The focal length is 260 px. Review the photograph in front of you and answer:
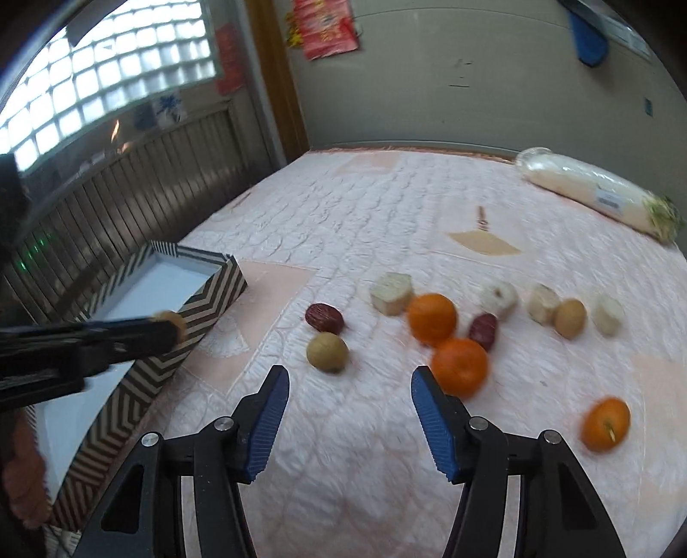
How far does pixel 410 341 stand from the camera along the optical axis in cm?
16.6

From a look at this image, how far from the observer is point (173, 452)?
61mm

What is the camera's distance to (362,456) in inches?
4.75

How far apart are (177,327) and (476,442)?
15.2 centimetres

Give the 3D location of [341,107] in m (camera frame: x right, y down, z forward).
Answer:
(-0.011, -0.555, 0.591)

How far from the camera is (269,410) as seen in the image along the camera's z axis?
0.289 ft

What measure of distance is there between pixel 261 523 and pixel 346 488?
51 millimetres

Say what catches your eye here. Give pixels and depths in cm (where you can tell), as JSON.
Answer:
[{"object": "tan fruit", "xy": [327, 352], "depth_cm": 15.0}, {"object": "small brown fruit", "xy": [570, 319], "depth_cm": 12.9}, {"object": "orange", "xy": [460, 367], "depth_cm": 12.0}, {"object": "wrapped long vegetable", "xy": [597, 195]}, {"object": "box wall", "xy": [206, 305], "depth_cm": 19.6}, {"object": "red date", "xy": [324, 318], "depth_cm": 17.5}]

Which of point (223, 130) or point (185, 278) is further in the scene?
point (223, 130)

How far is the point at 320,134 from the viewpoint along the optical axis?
681 millimetres

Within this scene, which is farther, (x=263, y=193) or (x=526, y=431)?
(x=263, y=193)

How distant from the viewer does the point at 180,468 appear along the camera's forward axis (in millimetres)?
58

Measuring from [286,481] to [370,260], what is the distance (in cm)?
18.4

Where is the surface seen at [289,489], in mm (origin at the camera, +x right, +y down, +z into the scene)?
(-29, 97, 111)

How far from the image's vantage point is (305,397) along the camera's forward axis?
0.151 metres

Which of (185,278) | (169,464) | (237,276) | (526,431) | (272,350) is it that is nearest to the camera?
(169,464)

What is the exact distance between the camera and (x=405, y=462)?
11.5 cm

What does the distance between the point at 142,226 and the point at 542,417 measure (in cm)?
63.0
